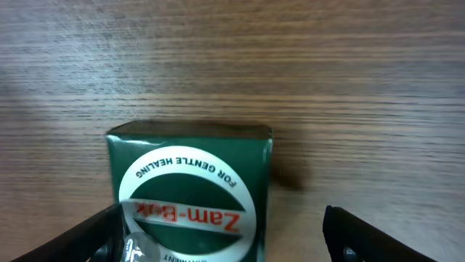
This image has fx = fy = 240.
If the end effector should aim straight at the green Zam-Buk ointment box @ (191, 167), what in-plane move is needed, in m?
About 0.014 m left and 0.023 m up.
